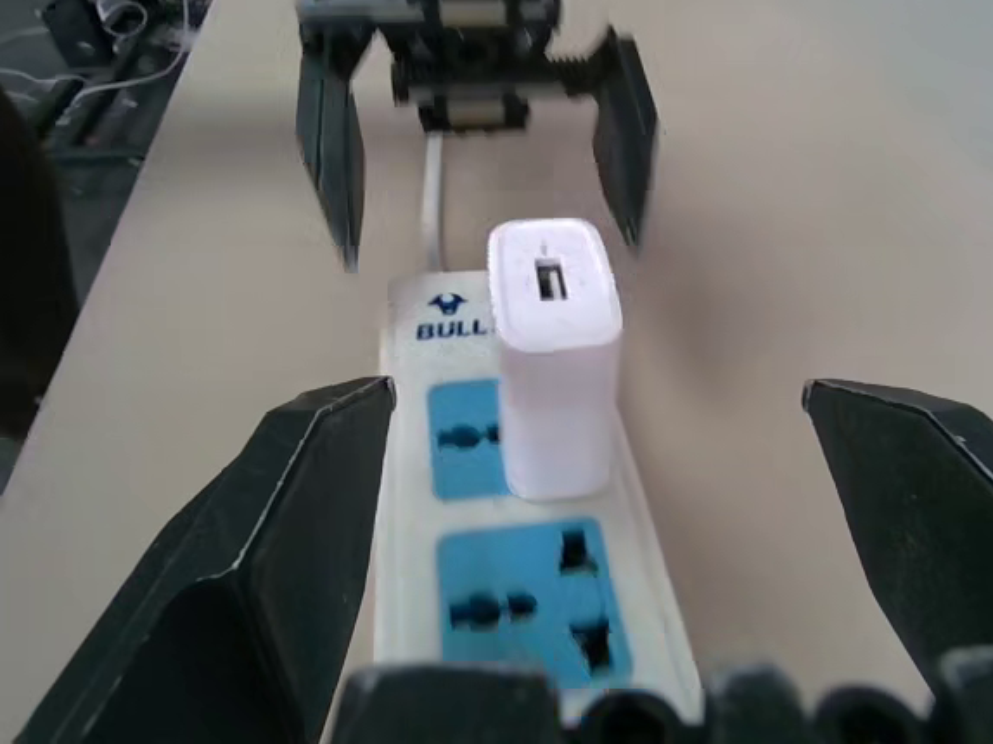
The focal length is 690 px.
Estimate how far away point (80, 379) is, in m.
0.222
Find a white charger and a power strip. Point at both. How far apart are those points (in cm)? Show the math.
White charger: at (550, 281), depth ≈ 14.6 cm
Power strip: at (490, 578), depth ≈ 14.8 cm
Gap in the image plane ≈ 6.5 cm
Depth gap = 14.8 - 14.6 = 0.2 cm
Total distance = sqrt(gap in the image plane^2 + depth gap^2) = sqrt(6.5^2 + 0.2^2) = 6.5 cm
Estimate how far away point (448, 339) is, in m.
0.198
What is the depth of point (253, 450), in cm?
7.0
